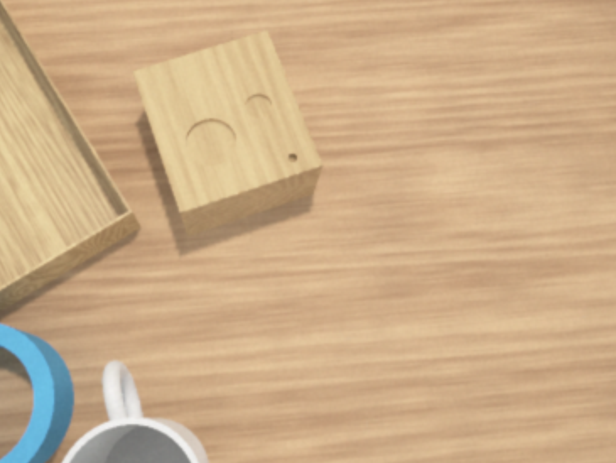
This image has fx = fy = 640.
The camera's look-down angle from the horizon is 74°.
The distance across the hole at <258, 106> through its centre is 0.7 inches.
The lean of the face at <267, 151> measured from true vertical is 90°.
